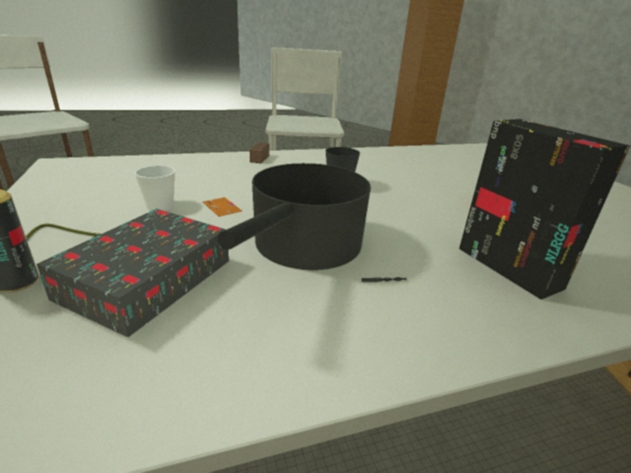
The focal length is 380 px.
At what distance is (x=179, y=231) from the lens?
584mm

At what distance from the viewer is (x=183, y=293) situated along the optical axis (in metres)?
0.541

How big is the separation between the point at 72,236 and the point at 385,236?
56.3cm

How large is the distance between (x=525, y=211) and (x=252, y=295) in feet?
1.390

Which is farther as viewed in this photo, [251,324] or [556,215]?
[556,215]

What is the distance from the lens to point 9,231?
1.628ft

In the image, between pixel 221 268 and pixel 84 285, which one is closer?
pixel 84 285

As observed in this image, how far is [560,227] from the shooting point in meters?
0.533

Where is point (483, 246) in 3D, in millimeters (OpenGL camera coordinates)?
(287, -18, -654)

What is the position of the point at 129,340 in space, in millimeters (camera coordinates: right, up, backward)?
(-224, -125, -463)

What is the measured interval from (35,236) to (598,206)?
0.887 meters

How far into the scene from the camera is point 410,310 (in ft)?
1.774

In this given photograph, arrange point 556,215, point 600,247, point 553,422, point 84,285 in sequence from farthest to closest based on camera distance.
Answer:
point 553,422 > point 600,247 > point 556,215 > point 84,285

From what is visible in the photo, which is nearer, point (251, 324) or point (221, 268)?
point (251, 324)

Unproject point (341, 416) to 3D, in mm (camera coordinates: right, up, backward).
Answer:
(26, -182, -388)

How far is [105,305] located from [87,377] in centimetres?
8.3

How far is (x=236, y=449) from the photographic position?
356 mm

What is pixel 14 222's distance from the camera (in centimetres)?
50.1

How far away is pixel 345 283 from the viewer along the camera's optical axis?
0.591 metres

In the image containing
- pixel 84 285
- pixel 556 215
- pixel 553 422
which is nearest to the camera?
pixel 84 285

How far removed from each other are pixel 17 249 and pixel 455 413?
1.127 m

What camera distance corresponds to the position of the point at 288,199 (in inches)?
29.69

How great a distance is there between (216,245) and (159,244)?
3.18 inches
